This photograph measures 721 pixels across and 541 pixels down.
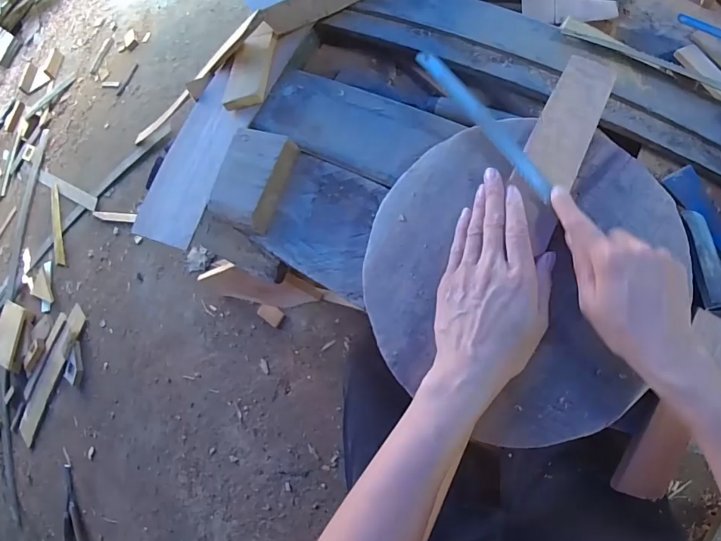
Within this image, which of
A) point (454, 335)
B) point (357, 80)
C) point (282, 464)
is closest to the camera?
point (454, 335)

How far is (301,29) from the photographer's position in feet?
1.707

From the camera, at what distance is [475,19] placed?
478 millimetres

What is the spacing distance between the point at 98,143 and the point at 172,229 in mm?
1457

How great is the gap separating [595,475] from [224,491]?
102.5cm

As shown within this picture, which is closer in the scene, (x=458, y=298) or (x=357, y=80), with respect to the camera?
(x=458, y=298)

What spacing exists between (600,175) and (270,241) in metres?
0.332

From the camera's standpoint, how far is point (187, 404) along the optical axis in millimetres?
1203

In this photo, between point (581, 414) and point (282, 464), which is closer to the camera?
point (581, 414)

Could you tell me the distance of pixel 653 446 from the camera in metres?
0.313

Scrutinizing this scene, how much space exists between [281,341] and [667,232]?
987 mm

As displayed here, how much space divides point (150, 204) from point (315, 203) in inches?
8.52

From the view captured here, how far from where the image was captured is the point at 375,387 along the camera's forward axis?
0.582 m

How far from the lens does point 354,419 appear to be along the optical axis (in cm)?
57.4

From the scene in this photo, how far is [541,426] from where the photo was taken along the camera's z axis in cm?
34.3

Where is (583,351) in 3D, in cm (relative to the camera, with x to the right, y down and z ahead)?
(18.2, 6.8, 34.9)

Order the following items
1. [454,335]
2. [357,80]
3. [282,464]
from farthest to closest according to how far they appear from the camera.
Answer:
[282,464] → [357,80] → [454,335]

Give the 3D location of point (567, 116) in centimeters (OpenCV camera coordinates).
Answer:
(17.7, -14.0, 36.7)

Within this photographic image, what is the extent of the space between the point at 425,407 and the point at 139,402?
3.979 feet

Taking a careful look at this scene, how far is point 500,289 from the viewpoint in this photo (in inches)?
12.74

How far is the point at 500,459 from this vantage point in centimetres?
50.3

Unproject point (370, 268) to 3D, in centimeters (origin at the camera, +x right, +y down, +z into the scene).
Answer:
(0.9, -0.1, 40.8)
